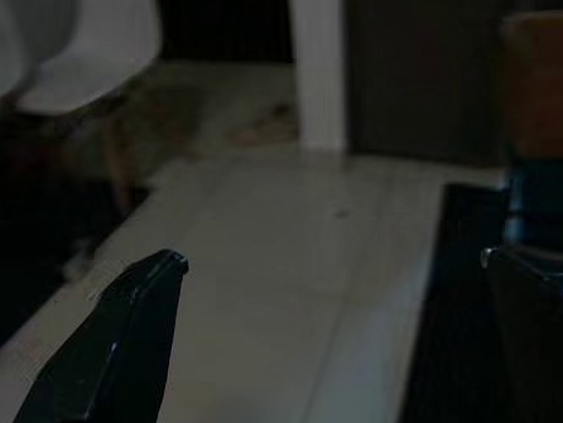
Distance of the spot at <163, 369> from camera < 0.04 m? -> No
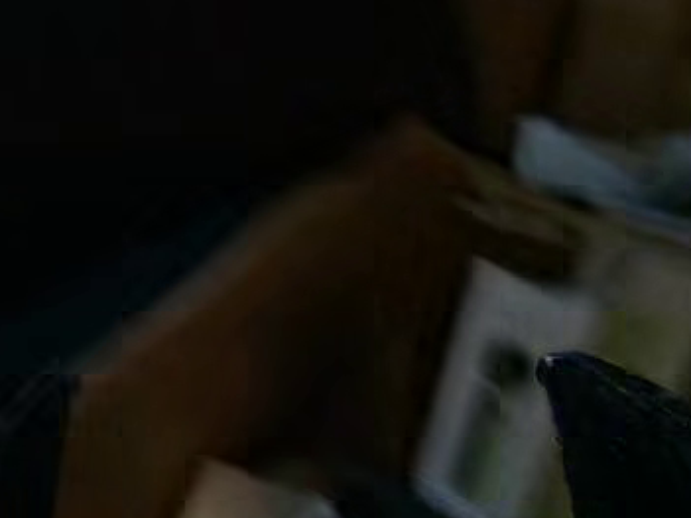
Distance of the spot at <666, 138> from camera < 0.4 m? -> No
